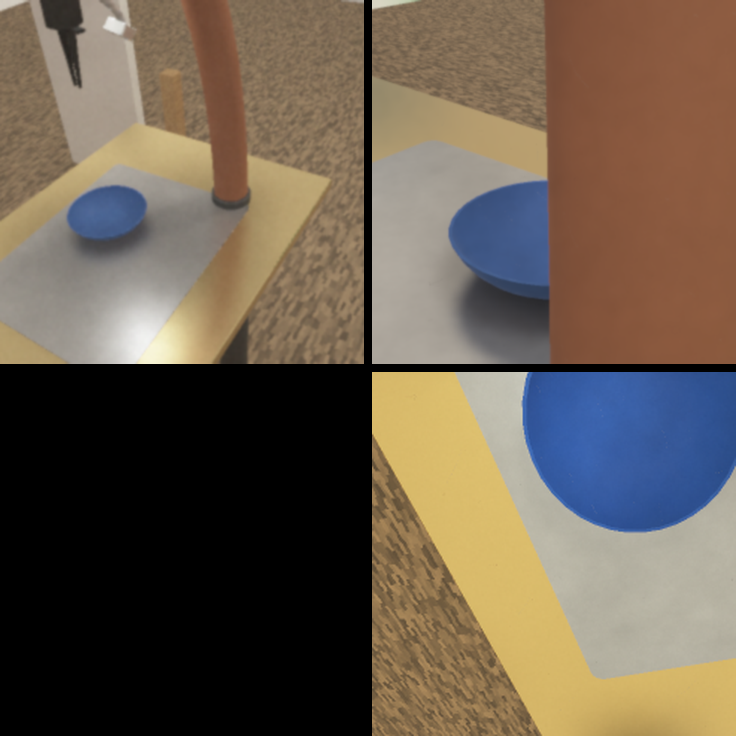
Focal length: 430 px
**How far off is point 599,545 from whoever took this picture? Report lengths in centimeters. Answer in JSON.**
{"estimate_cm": 44.9}

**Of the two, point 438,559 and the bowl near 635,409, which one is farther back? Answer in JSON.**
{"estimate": "point 438,559"}

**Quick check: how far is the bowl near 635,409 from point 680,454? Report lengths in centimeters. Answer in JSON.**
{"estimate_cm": 5.3}

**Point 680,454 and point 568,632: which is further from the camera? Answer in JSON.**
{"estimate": "point 568,632"}

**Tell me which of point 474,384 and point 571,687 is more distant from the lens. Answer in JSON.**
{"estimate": "point 571,687"}

